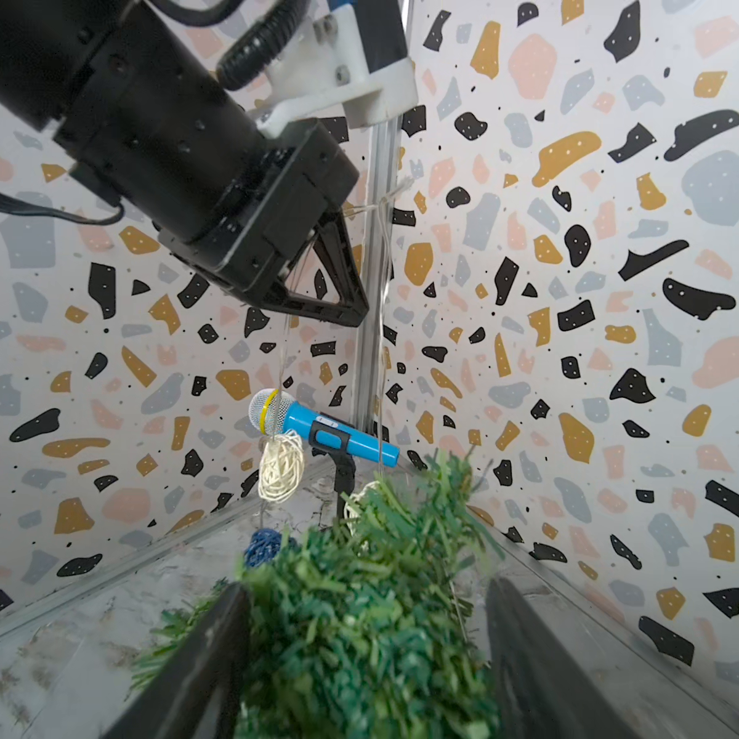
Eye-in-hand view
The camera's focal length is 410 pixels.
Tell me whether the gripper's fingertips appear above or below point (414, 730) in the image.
above
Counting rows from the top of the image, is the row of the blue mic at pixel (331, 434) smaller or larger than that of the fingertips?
smaller
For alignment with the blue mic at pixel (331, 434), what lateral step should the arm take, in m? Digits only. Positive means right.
-0.044
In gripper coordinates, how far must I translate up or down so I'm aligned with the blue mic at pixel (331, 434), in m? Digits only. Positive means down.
0.175
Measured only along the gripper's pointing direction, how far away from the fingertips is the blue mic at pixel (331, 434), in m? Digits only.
0.311
